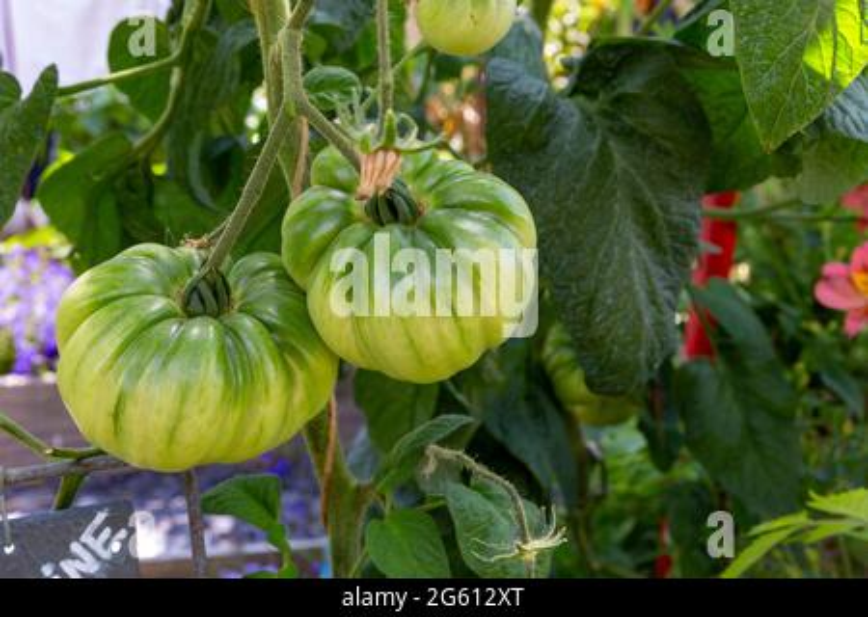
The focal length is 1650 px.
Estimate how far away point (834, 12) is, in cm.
61.7
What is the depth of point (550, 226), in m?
0.776
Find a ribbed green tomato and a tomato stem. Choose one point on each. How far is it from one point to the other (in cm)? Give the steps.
Ribbed green tomato: at (188, 361), depth ~ 59.5 cm
Tomato stem: at (249, 193), depth ~ 59.5 cm
Offset in the image plane ~ 6.4 cm
Depth offset = 59.5 - 59.5 = 0.0 cm
Distance = sqrt(offset in the image plane**2 + depth offset**2) = sqrt(6.4**2 + 0.0**2) = 6.4 cm
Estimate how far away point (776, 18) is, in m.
0.610
